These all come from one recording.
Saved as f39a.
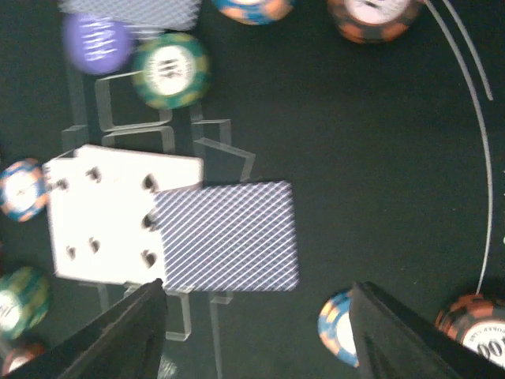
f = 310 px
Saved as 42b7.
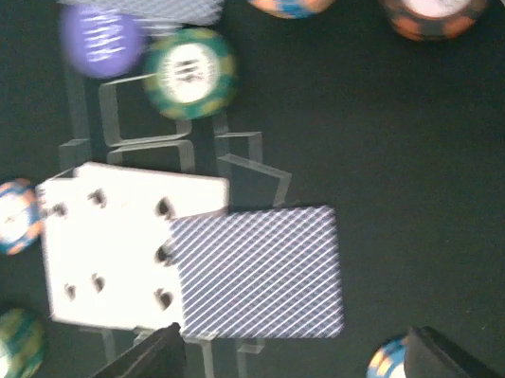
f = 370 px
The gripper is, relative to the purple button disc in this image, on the right.
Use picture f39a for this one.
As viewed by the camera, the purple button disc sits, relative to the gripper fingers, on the left.
